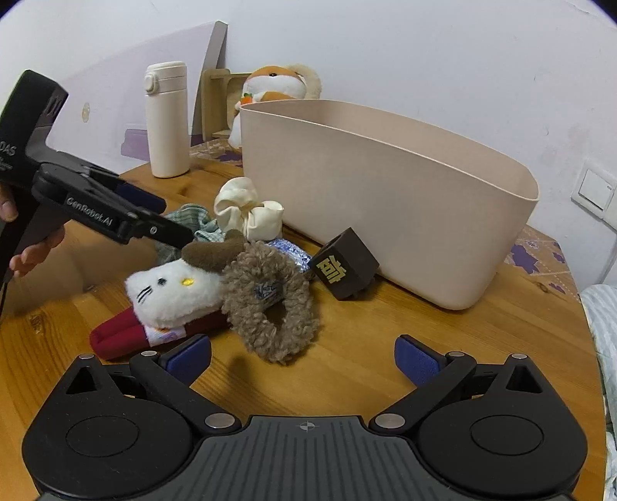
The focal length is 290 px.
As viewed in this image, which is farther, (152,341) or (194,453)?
(152,341)

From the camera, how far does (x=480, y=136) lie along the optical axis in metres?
0.395

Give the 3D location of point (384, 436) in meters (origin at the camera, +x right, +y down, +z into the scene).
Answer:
(0.017, 0.036, 0.054)

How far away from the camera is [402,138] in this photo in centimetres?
34.9

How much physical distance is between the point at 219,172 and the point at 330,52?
12.79 inches

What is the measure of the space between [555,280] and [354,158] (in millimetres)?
338

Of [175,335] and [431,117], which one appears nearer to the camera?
[175,335]

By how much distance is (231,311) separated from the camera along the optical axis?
0.534 ft

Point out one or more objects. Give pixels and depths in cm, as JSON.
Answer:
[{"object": "beige container", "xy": [386, 200], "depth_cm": 19.9}]

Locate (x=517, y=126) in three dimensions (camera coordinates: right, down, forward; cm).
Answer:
(35.6, -24.6, 34.7)

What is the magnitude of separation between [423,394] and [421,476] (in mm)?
30

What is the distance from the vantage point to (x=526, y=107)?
318 mm

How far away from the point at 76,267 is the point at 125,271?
0.068 m

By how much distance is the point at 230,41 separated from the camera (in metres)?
0.506

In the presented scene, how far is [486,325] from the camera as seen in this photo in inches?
8.65

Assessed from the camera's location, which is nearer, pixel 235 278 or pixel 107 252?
pixel 235 278

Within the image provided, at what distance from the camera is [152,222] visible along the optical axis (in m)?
0.185

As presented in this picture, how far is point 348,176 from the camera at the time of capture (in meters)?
0.208
